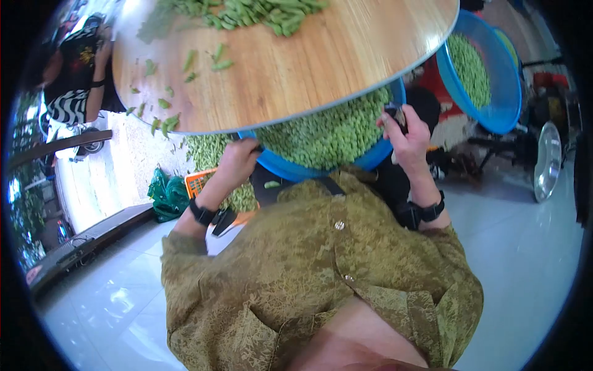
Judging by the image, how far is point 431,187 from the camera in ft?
0.92

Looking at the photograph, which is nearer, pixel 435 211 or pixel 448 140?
pixel 435 211

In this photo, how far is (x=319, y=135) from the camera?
45.8 centimetres

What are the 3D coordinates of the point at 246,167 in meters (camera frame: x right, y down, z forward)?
(-0.099, -0.023, 0.348)

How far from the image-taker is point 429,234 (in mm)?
299

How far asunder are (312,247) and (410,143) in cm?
20.4

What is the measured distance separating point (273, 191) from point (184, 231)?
0.27 m

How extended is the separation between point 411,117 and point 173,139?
1.47 m

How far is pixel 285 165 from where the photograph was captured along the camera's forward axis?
48.5 cm

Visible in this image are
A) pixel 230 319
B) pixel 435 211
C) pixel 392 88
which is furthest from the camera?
pixel 392 88

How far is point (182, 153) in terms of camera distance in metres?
1.19

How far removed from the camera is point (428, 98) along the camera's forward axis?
1.376 ft

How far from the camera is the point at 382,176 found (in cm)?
46.3

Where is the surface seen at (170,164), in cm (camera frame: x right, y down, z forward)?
(-101.4, -11.2, 124.5)

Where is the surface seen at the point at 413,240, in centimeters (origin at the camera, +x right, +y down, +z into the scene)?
(15.7, 8.5, 21.8)

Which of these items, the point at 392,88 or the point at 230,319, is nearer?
the point at 230,319

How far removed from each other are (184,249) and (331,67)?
1.363ft

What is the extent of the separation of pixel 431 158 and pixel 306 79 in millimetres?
952

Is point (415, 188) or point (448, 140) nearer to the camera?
point (415, 188)

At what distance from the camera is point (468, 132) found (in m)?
0.83

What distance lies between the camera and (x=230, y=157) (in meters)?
0.32

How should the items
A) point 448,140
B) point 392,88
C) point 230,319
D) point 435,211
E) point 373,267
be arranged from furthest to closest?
point 448,140 > point 392,88 > point 435,211 > point 373,267 > point 230,319

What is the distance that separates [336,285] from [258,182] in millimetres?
401
